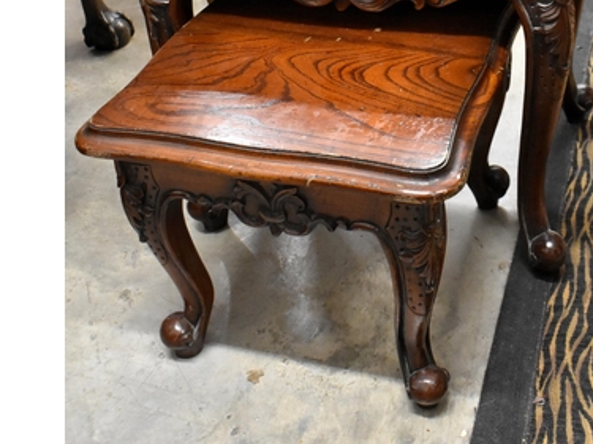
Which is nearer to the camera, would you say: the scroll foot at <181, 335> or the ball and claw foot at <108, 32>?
The scroll foot.
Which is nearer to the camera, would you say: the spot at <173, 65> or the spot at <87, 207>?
The spot at <173, 65>.
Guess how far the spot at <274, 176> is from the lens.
Approximately 1.17m.
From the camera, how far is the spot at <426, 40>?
Approximately 1.30m.
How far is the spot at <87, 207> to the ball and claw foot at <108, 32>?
Approximately 0.40m.
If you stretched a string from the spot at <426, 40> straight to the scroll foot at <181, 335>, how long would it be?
Approximately 0.39m.
